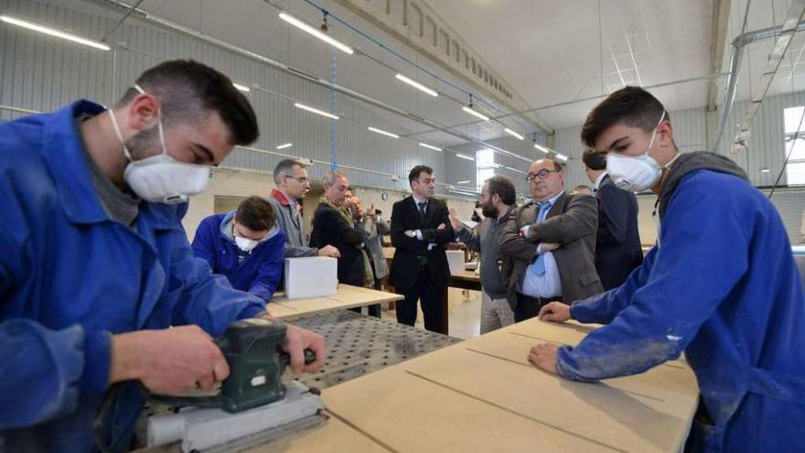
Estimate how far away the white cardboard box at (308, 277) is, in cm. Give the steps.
Endpoints: (284, 277), (337, 277)
Actual size ≈ 29.5 cm
Size in the image = 337 − 284 = 53 px
Focal length ≈ 380 px
Distance from the camera = focal length × actual size / size in the image = 380 × 29.5 / 53 = 211.5 cm
